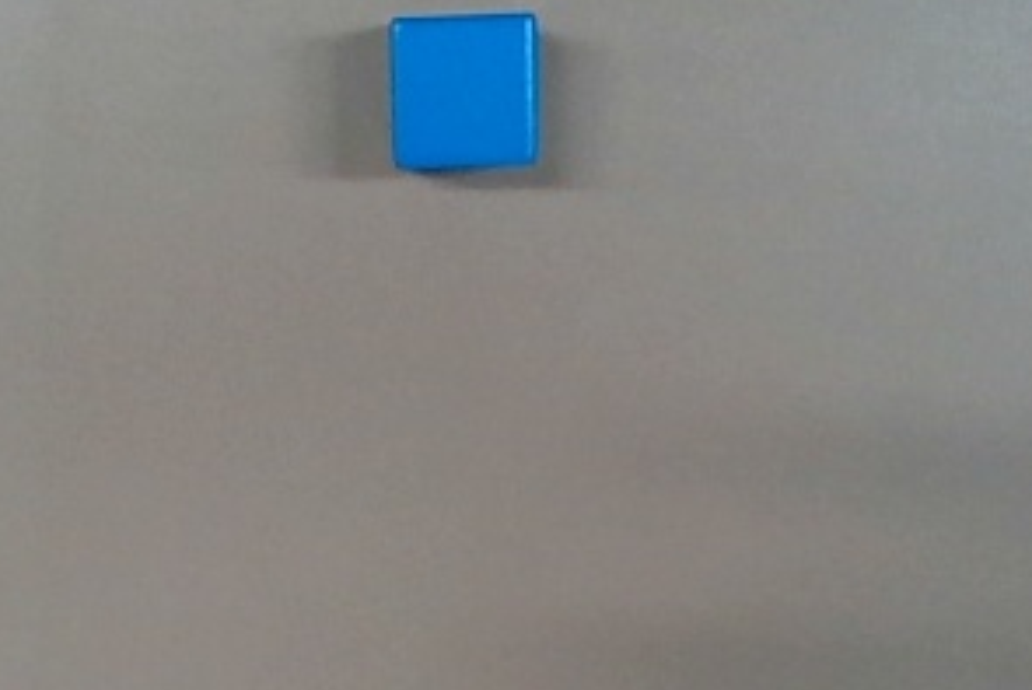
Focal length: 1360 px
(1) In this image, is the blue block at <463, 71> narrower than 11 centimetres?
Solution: yep
